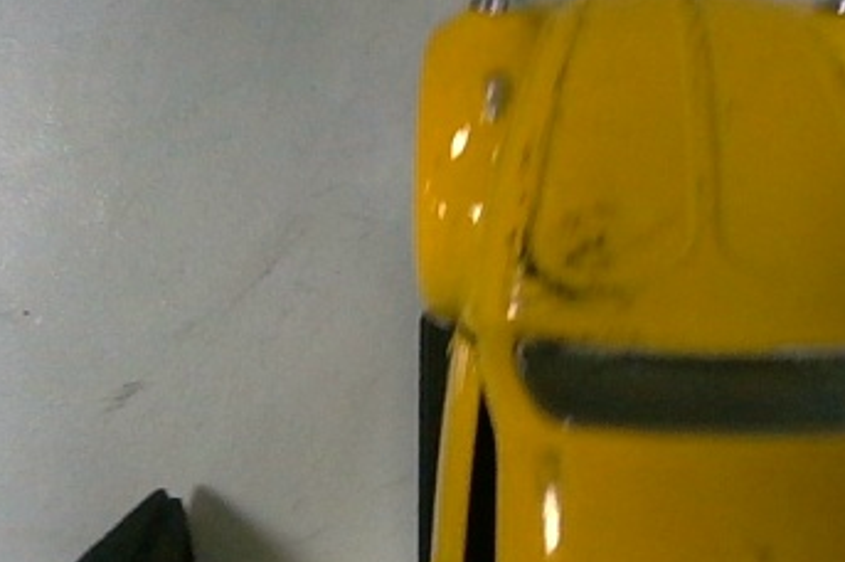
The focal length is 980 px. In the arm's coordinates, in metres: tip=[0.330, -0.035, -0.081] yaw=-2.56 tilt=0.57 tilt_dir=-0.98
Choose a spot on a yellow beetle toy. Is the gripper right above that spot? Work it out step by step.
Yellow beetle toy: at (703, 427)
Where the gripper would land: (496, 508)
Gap right in the picture ~ 0.013 m
Gap up in the picture ~ 0.011 m
Picture right, in the arm's axes = (cos(yaw), sin(yaw)) = (cos(-2.56), sin(-2.56)) = (-0.836, -0.549)
Picture up, in the arm's axes = (-sin(yaw), cos(yaw)) = (0.549, -0.836)
Move = gap right * picture right + gap up * picture up = 0.013 * (-0.836, -0.549) + 0.011 * (0.549, -0.836) = (-0.005, -0.016) m
Target = tip + move = (0.330, -0.035) + (-0.005, -0.016) = (0.325, -0.051) m
Length of the move = sqrt((-0.005)**2 + (-0.016)**2) = 0.017 m
Lined up (within 0.02 m)? 0.017 < 0.02, so yes
